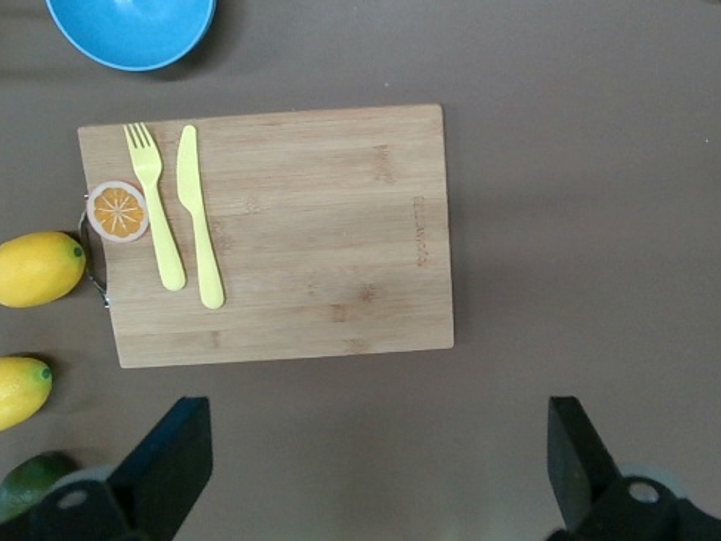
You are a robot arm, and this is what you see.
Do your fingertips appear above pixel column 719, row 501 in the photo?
yes
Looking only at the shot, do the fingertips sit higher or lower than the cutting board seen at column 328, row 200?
lower
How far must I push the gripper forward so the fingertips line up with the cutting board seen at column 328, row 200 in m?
0.371
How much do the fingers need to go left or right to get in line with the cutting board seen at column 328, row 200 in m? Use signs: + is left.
+0.072
